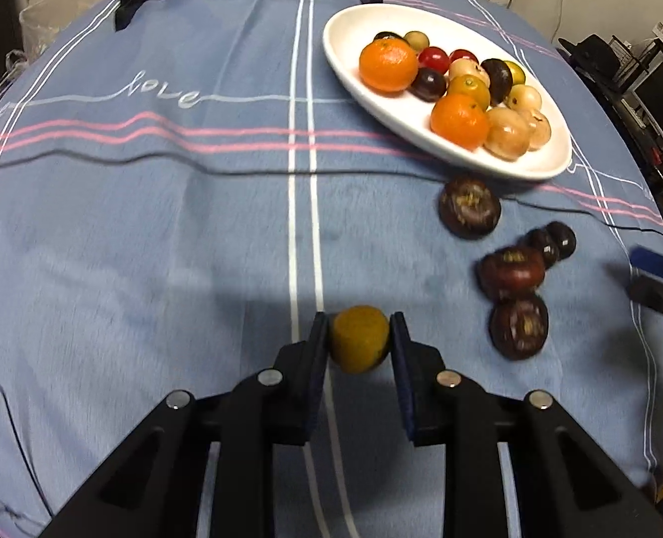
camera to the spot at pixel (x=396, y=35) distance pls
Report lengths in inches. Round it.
Approximately 8 in
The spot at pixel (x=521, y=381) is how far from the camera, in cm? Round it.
Approximately 15 cm
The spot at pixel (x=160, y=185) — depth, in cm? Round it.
Approximately 16 cm
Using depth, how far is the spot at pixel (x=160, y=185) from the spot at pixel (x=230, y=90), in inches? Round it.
Approximately 4 in
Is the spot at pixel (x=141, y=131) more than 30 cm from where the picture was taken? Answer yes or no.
No
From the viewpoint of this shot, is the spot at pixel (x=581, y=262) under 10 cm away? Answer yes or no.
No
